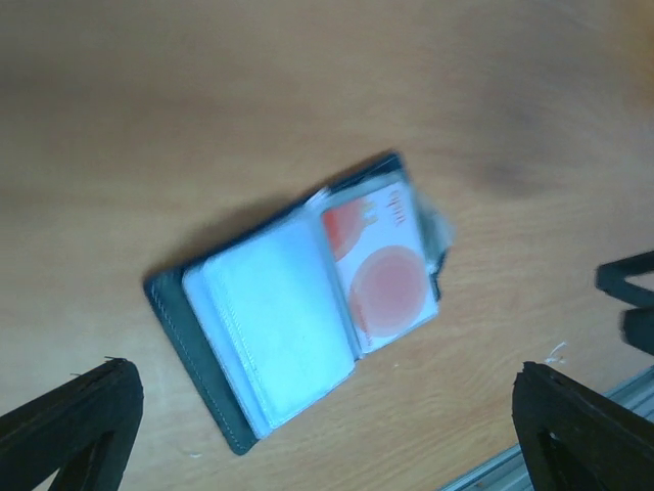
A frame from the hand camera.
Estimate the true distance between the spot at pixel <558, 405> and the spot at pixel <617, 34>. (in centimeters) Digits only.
45.5

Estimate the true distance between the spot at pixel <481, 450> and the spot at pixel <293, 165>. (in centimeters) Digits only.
29.6

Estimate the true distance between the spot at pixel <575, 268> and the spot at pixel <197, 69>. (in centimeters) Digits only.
39.3

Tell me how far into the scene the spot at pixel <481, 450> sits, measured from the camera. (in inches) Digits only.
13.3

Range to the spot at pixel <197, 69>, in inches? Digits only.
6.6

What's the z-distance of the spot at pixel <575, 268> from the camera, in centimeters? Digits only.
39.6

